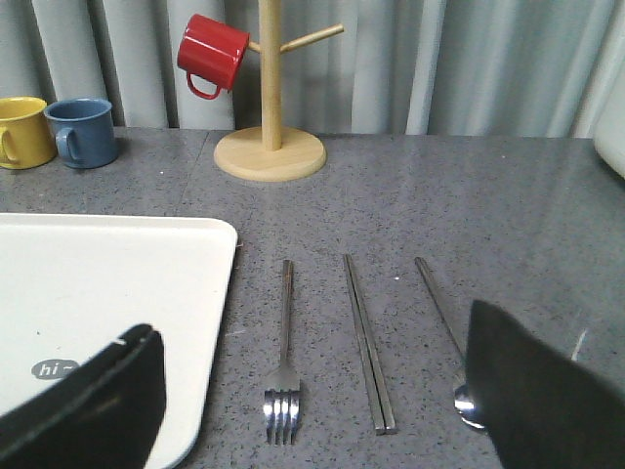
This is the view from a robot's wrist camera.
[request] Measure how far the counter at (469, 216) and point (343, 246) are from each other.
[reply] 15.8 centimetres
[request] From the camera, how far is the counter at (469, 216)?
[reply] 53.8 centimetres
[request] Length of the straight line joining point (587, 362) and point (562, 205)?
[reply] 24.5 centimetres
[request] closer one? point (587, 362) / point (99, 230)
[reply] point (587, 362)
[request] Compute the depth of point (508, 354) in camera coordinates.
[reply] 9.6 centimetres
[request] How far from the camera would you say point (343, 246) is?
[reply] 48.2 centimetres
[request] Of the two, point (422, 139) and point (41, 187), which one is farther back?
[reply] point (422, 139)
